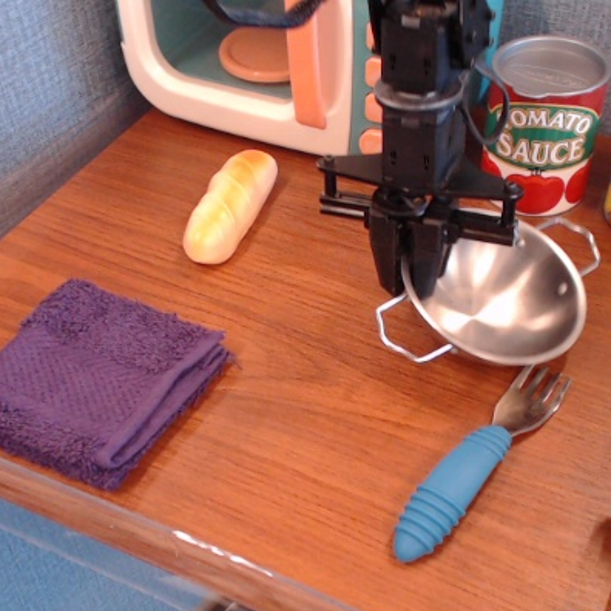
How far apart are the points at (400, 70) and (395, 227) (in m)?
0.08
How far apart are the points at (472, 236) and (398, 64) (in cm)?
9.3
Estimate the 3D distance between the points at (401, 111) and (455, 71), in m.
0.03
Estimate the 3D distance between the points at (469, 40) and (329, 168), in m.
0.10
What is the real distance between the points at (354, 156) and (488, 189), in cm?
7.2
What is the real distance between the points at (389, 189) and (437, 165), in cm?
3.7
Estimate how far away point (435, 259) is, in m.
0.47
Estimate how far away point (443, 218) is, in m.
0.45
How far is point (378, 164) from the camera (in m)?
0.46
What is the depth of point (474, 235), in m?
0.46
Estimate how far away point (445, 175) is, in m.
0.45
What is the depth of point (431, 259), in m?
0.47
